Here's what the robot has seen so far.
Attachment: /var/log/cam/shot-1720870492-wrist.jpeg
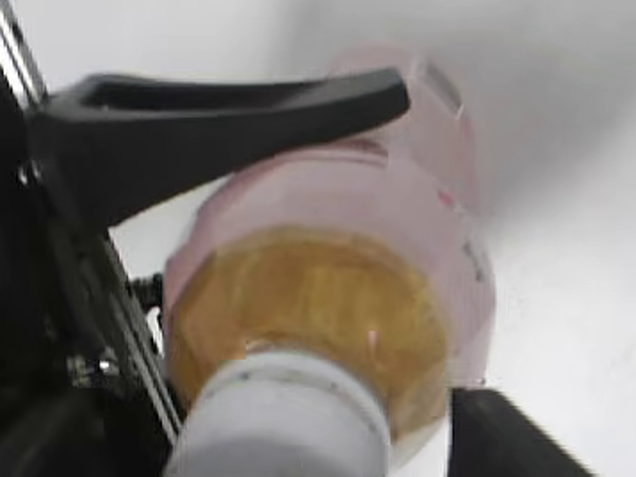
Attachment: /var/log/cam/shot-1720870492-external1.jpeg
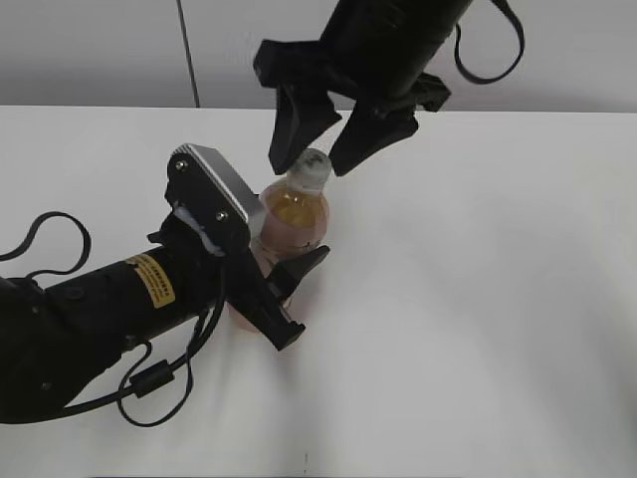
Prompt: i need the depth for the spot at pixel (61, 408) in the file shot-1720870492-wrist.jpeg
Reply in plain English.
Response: Maybe 10.9 centimetres.

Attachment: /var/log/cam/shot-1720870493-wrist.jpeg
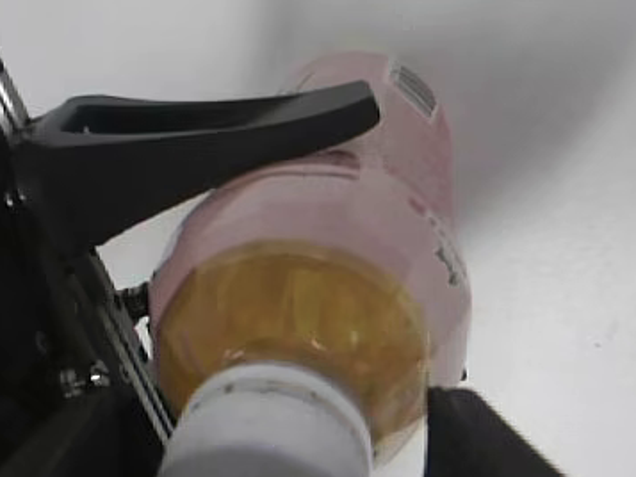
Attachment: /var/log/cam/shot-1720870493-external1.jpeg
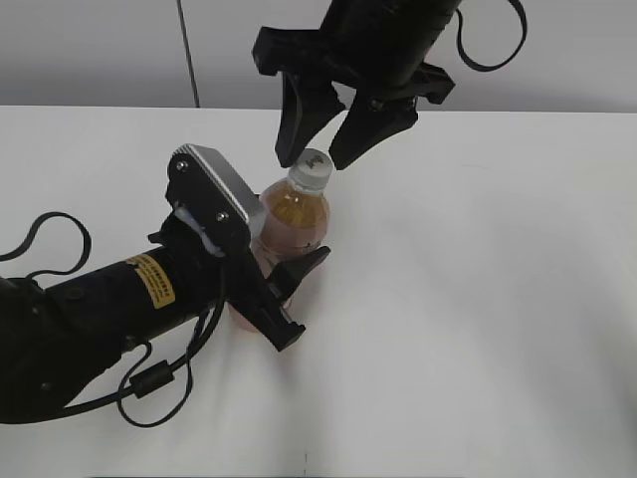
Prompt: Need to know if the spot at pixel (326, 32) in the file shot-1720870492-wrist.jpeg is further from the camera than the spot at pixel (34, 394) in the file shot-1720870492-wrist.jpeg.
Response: Yes

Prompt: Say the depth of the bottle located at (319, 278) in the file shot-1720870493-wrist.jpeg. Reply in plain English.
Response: Close to 13.6 centimetres.

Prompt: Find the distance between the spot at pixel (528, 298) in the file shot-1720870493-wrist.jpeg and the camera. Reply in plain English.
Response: About 31.7 centimetres from the camera.

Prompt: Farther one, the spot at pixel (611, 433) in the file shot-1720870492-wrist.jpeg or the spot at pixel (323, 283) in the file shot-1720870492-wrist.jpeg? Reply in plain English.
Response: I'd go with the spot at pixel (611, 433) in the file shot-1720870492-wrist.jpeg.

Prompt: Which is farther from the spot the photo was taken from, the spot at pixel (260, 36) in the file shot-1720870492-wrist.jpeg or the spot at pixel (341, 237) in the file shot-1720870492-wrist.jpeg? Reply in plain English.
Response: I think the spot at pixel (260, 36) in the file shot-1720870492-wrist.jpeg.

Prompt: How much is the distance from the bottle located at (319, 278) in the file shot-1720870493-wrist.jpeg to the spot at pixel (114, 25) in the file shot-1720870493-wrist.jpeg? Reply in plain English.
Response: They're about 24.7 centimetres apart.

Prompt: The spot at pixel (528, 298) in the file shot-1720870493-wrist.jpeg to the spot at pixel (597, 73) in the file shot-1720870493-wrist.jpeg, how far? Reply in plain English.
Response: My estimate is 8.0 centimetres.

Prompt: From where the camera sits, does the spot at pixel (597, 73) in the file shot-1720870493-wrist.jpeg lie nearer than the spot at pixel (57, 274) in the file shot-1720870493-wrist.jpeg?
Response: No

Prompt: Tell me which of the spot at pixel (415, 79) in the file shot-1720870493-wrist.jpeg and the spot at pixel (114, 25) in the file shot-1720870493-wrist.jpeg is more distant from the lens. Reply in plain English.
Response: The spot at pixel (114, 25) in the file shot-1720870493-wrist.jpeg is the more distant one.

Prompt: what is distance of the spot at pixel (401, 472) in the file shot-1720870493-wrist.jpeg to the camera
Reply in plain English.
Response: Somewhere near 34.4 centimetres.

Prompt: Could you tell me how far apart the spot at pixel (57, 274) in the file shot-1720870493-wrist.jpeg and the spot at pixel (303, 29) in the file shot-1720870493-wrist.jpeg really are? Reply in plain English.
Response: About 18.2 centimetres, straight-line.

